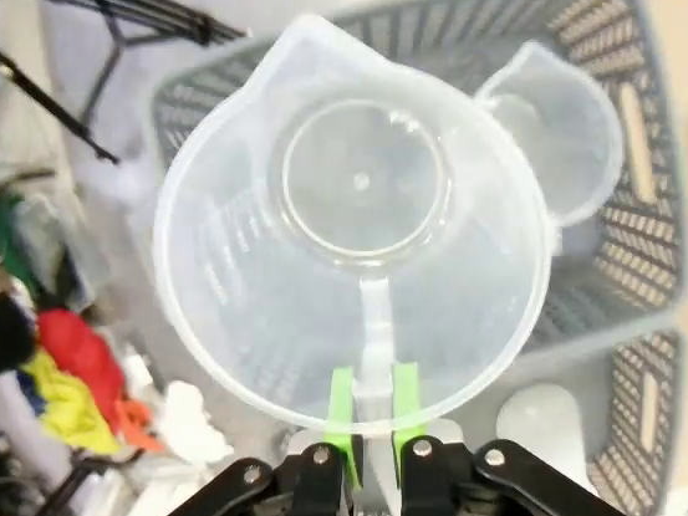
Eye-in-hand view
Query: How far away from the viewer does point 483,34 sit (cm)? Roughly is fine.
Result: 30 centimetres
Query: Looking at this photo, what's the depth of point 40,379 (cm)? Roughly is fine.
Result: 118 centimetres
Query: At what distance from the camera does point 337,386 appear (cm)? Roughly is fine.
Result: 13 centimetres
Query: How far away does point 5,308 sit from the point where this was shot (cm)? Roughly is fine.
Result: 105 centimetres
